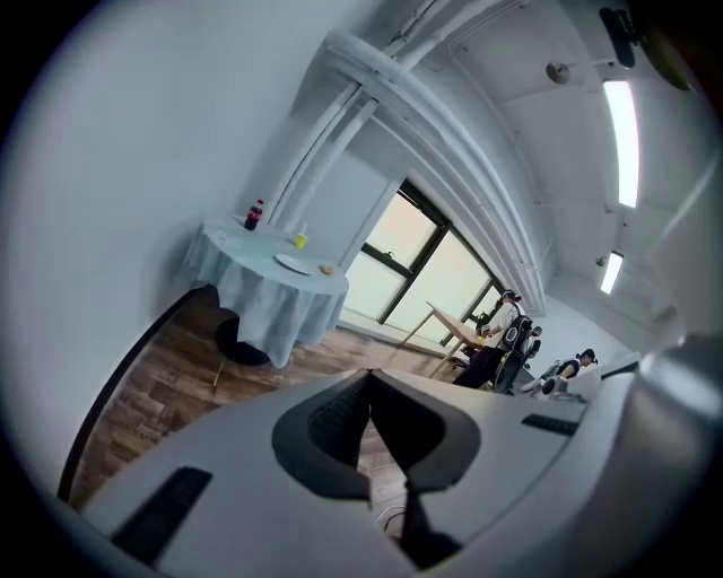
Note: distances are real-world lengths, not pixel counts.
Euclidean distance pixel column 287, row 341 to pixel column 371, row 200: 1.33 m
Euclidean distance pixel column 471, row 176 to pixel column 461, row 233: 1.01 m
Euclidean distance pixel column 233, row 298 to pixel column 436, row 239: 2.19 m
